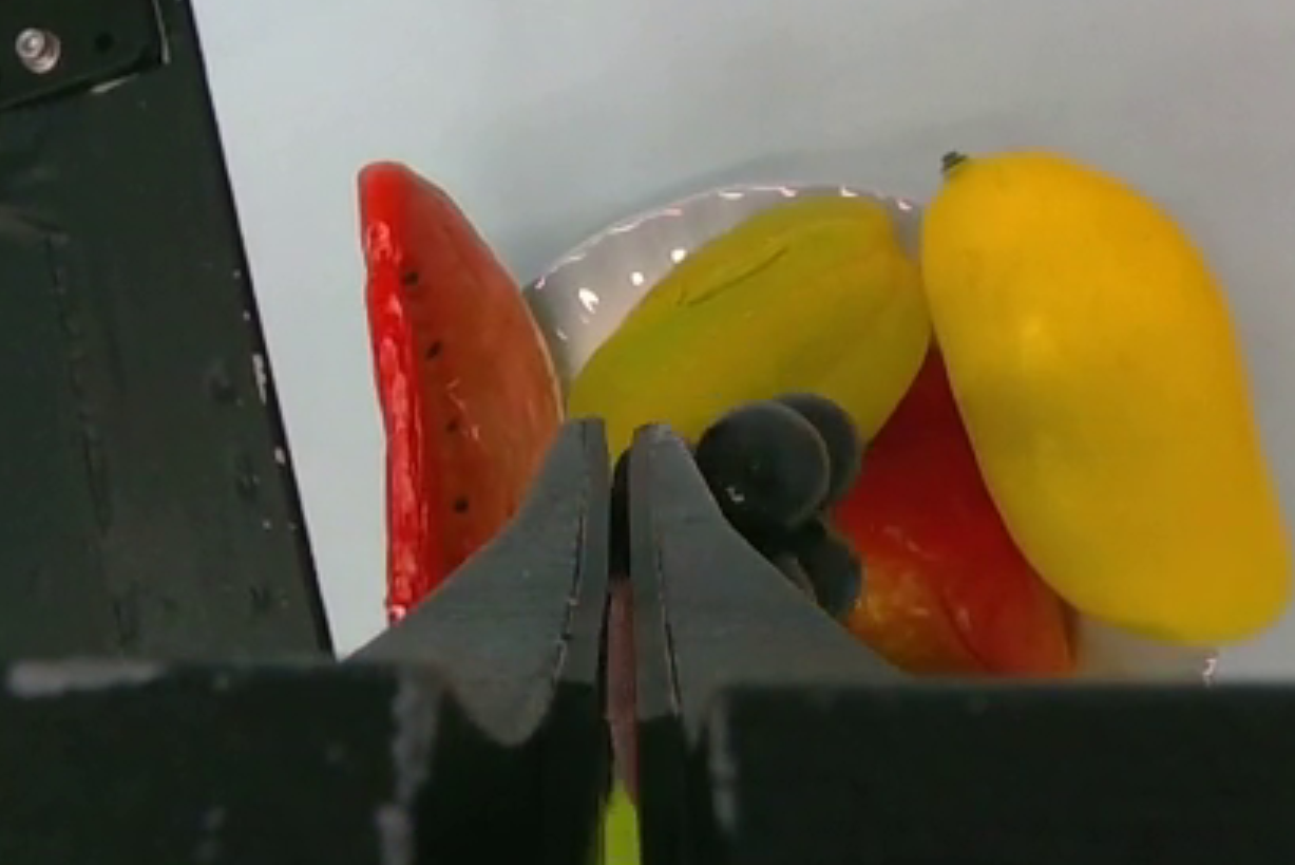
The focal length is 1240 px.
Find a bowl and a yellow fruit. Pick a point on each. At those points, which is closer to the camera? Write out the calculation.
Bowl: pixel (590, 289), depth: about 33.4 cm
Yellow fruit: pixel (1087, 343), depth: about 26.1 cm
Comparison: 26.1 < 33.4
Closer: yellow fruit
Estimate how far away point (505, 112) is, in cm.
38.2
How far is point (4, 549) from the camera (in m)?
0.380
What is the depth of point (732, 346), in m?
0.284
